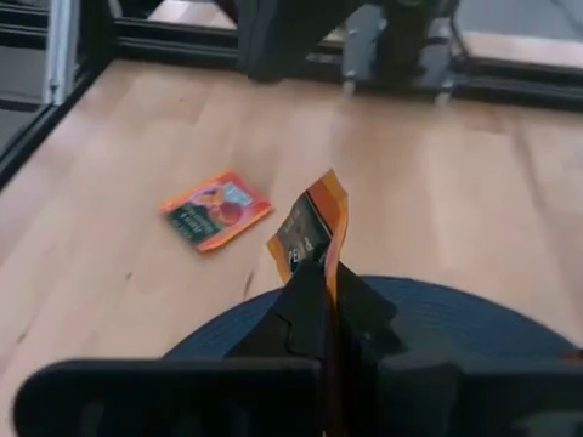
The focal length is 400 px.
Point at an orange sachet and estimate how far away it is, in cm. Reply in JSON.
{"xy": [216, 210], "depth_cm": 32.8}
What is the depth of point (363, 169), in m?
0.375
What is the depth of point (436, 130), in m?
0.418
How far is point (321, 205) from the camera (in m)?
0.107
